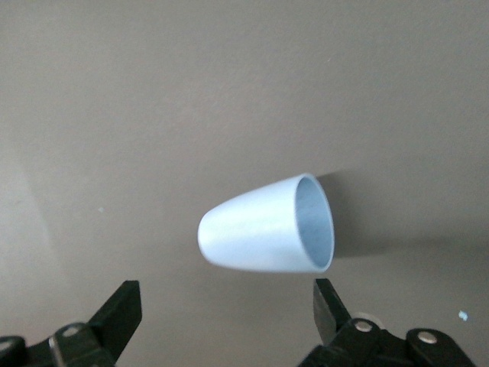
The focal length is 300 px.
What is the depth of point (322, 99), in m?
0.251
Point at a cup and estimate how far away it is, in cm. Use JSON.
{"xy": [273, 228], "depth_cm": 21.9}
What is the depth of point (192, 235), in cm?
34.1
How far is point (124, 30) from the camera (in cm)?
32.1
